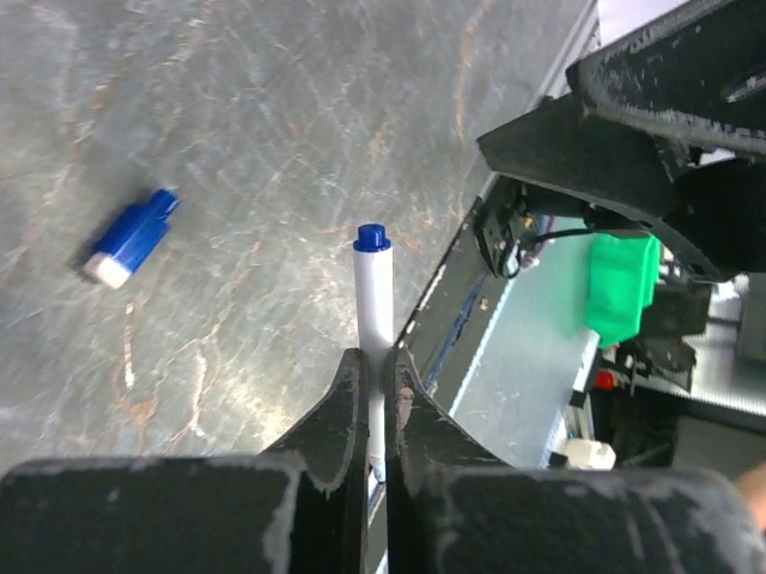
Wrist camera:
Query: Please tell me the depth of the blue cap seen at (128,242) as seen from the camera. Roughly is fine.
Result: It's roughly 7 in from the lens.
